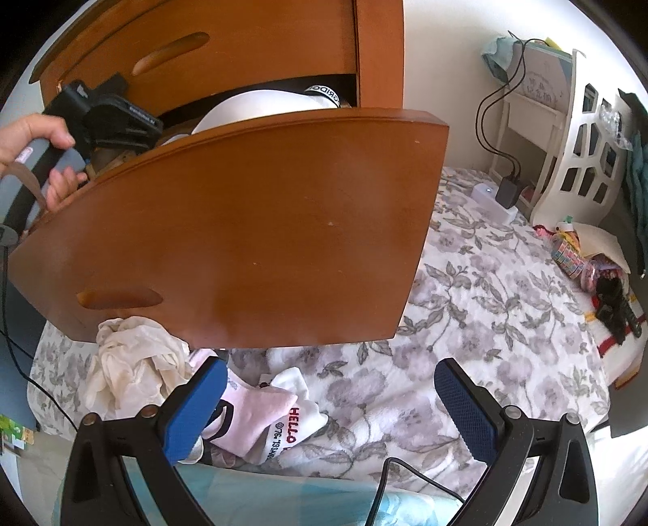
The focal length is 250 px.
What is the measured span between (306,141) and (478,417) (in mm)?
105

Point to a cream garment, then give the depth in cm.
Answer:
(134, 364), 12.4 cm

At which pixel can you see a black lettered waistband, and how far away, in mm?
(324, 93), 189 mm

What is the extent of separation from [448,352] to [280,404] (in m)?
0.206

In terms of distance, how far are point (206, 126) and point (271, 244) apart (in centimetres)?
17.0

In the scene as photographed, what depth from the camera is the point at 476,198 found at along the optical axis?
469 millimetres

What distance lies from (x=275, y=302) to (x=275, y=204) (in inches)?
2.35

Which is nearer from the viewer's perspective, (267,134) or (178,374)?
(267,134)

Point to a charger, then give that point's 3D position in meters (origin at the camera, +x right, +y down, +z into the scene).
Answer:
[510,186], at (0.370, -0.199, 0.373)

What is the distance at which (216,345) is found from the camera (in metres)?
0.168

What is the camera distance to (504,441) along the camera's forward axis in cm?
4.9

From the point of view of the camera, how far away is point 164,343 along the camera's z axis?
13.7 cm

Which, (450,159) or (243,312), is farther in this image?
(450,159)

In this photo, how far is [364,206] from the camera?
8.5 cm

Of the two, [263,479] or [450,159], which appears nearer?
[263,479]

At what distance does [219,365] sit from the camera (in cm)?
9.7

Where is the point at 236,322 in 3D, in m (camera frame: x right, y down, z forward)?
(-0.055, 0.023, 0.142)

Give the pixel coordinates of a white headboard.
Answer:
(575, 154)

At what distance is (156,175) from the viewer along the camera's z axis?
0.216 ft

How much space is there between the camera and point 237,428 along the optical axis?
0.655 feet

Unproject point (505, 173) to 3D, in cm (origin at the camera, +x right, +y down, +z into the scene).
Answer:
(54.4, -34.0, 56.0)

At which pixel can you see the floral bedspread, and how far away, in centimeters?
(486, 304), 31.2 centimeters
